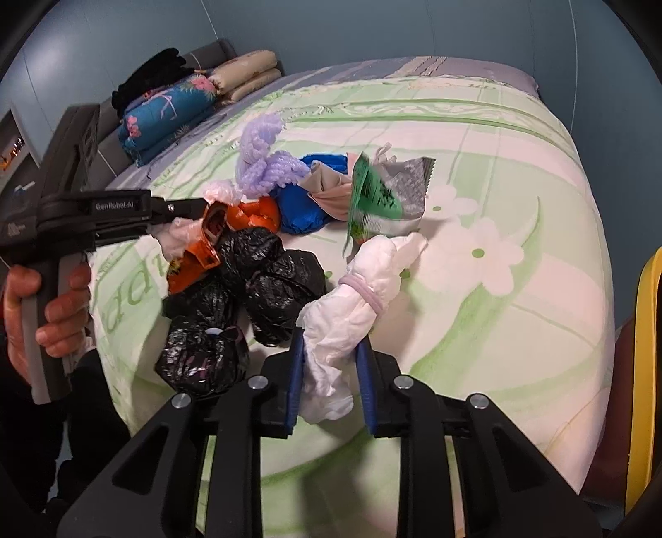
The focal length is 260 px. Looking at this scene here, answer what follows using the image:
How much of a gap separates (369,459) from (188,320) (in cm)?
14.2

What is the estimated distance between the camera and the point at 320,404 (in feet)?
0.346

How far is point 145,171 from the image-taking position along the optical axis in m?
0.973

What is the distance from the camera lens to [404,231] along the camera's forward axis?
0.172 meters

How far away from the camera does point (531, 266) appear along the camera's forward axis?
13.8 centimetres

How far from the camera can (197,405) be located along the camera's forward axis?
68mm

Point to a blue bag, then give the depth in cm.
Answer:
(306, 199), 22.8 cm

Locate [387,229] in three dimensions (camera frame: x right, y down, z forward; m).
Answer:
(0.039, -0.027, 0.169)

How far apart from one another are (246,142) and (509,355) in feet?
0.890

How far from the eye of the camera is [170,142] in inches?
45.14

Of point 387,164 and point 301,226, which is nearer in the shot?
point 387,164

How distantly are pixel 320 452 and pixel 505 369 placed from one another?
0.373 feet

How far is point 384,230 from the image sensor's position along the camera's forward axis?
0.170 m

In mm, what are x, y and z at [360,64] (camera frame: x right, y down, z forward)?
(178, -1201, 1137)

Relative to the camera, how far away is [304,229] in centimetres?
23.7

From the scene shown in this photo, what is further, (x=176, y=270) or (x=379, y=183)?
(x=176, y=270)

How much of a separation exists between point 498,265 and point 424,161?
8.9cm

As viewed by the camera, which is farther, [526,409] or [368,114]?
[368,114]
